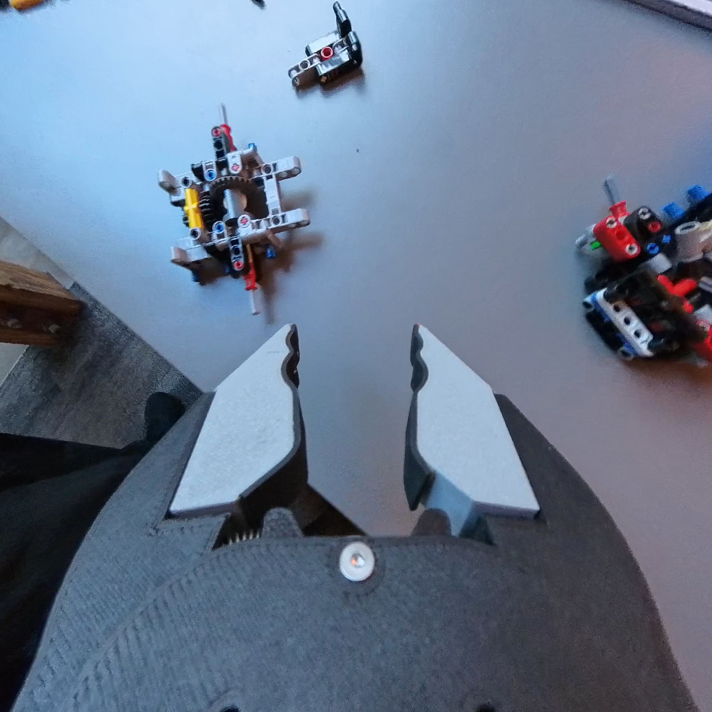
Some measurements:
How far away from the viewer does point column 397, row 204 sit? A rough figure will do. Write numbers in words. Answer: nineteen centimetres
Point column 103, row 188 closer than point column 467, row 313? Reply YES or NO. Answer: NO
Is point column 602, row 416 less than 8 centimetres away from where the picture was taken? Reply YES or NO. Answer: NO
Checking: how far is point column 620, row 523 from my camera right now? A rough figure will do. Write numbers in words. Answer: sixteen centimetres
